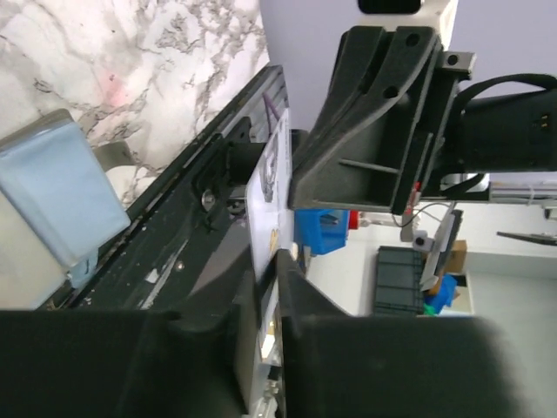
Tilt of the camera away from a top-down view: 71 degrees
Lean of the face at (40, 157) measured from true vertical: 70 degrees
